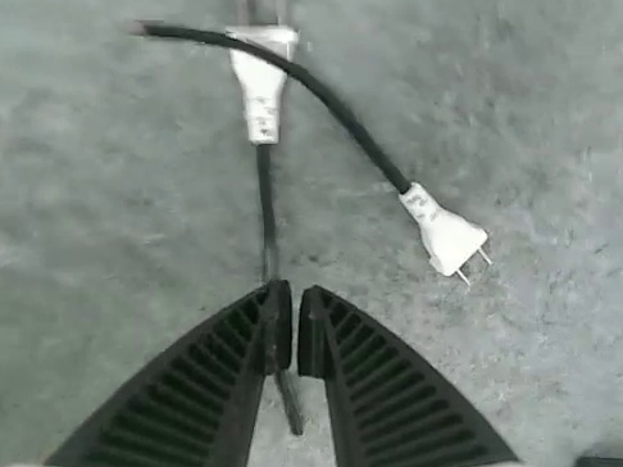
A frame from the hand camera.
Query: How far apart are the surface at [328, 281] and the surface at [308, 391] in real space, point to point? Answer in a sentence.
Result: Measured point to point, the surface at [328, 281] and the surface at [308, 391] are 49mm apart.
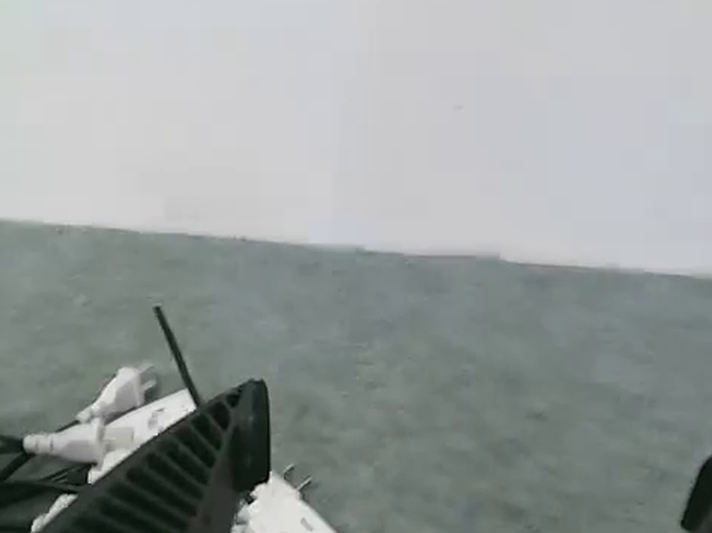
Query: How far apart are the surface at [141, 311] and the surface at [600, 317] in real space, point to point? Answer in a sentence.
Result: Measured point to point, the surface at [141, 311] and the surface at [600, 317] are 306mm apart.
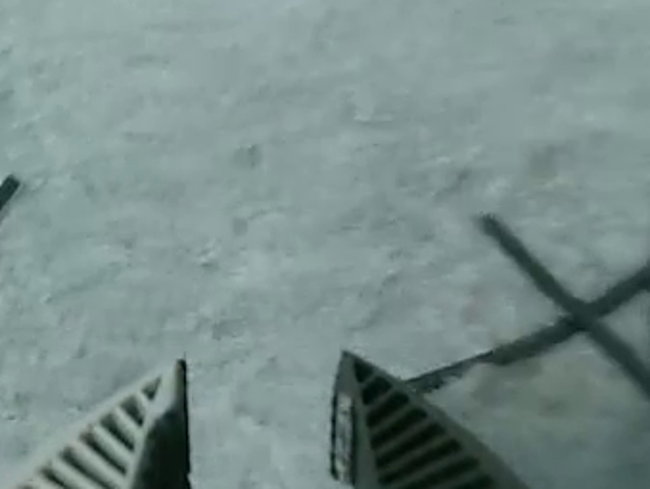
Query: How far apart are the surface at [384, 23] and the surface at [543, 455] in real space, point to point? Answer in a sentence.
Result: Measured point to point, the surface at [384, 23] and the surface at [543, 455] are 180mm apart.
